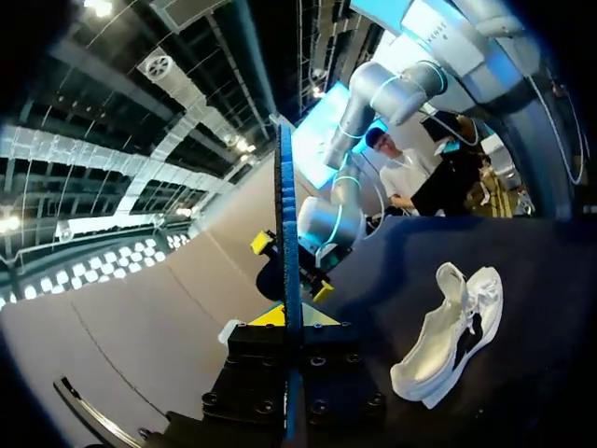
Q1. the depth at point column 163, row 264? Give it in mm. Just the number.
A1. 2136

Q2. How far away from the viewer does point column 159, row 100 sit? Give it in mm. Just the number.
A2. 2760

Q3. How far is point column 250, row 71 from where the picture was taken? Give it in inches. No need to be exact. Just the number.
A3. 152

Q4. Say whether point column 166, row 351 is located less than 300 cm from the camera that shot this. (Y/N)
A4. Y

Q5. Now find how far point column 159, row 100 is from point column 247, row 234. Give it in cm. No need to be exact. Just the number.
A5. 363

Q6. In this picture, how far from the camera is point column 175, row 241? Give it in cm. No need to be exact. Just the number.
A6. 614

